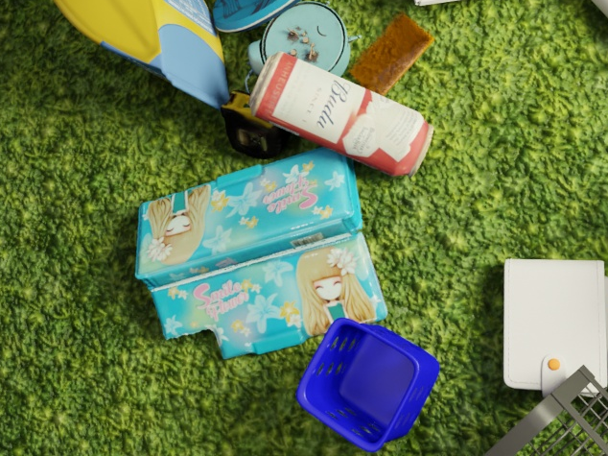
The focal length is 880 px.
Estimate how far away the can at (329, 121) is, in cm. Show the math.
Endpoints: (257, 78), (426, 152)
True span: about 17.4 cm
Apparent span = sqrt((426 - 257)^2 + (152 - 78)^2) = 184 px
Distance from the camera = focal length * true span / apparent span = 880 * 17.4 / 184 = 83.2 cm
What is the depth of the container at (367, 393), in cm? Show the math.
Endpoints: (314, 354), (419, 414)
True span: about 10.5 cm
Apparent span = sqrt((419 - 314)^2 + (414 - 354)^2) = 121 px
Distance from the camera = focal length * true span / apparent span = 880 * 10.5 / 121 = 76.4 cm
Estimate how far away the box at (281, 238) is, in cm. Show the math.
Endpoints: (137, 276), (361, 214)
True span: about 22.6 cm
Apparent span = sqrt((361 - 137)^2 + (276 - 214)^2) = 232 px
Distance from the camera = focal length * true span / apparent span = 880 * 22.6 / 232 = 85.7 cm
